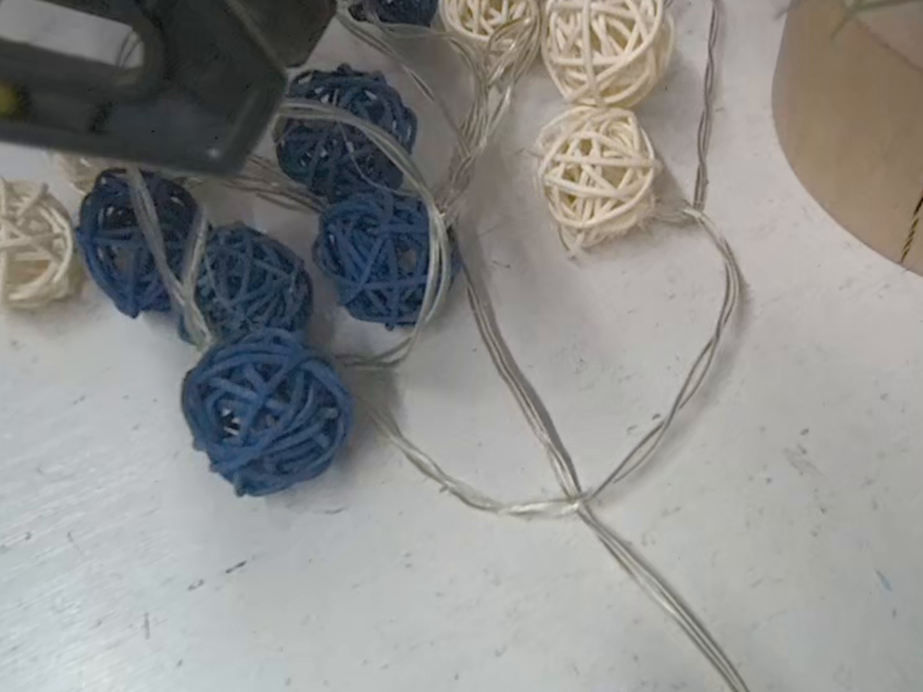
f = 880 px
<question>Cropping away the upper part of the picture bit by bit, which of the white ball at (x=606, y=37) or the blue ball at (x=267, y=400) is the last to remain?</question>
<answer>The blue ball.</answer>
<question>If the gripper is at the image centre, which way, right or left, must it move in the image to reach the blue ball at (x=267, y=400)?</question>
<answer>Left.</answer>
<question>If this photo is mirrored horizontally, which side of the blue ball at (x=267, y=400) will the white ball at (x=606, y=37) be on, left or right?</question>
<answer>Left.</answer>
